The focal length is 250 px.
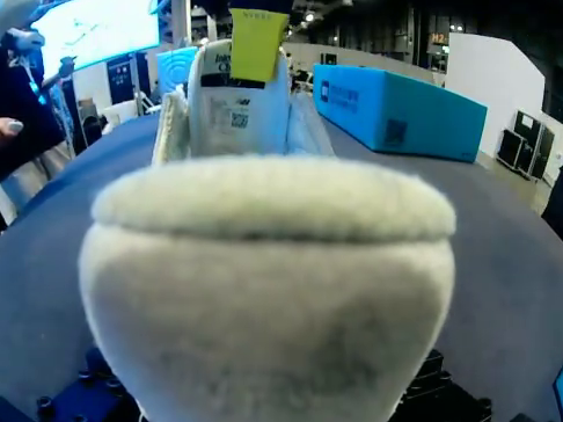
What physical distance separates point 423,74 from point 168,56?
6.174m

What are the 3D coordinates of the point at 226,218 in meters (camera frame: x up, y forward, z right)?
(-0.001, 0.036, -0.008)

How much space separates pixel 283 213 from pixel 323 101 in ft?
2.007

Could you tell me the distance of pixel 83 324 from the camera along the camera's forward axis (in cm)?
11.4

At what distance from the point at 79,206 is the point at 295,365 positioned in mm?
344

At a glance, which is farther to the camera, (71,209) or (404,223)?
(71,209)

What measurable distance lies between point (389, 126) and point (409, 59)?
7.084 m

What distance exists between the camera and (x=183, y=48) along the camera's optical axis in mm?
2598

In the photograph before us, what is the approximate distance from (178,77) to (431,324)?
3360 mm

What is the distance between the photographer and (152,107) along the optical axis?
3.434m

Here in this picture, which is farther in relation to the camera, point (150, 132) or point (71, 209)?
point (150, 132)

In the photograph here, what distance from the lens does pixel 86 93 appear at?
118.38 inches

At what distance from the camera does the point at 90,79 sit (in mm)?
3005

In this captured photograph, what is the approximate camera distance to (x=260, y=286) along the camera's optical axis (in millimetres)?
35

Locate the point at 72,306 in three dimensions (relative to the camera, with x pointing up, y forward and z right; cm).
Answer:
(-6.7, 12.4, -15.9)

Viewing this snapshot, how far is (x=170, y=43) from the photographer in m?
3.057

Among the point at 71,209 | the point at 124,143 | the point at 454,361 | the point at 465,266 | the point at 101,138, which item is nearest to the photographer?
the point at 454,361

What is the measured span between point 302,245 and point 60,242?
0.931ft

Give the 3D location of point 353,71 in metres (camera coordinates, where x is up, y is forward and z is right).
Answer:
(0.270, 0.397, 0.139)

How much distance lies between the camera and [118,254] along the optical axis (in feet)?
0.112

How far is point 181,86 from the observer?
240.9 cm

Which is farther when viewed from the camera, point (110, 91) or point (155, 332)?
point (110, 91)

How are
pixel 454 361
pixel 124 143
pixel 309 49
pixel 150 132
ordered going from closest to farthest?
pixel 454 361 < pixel 124 143 < pixel 150 132 < pixel 309 49
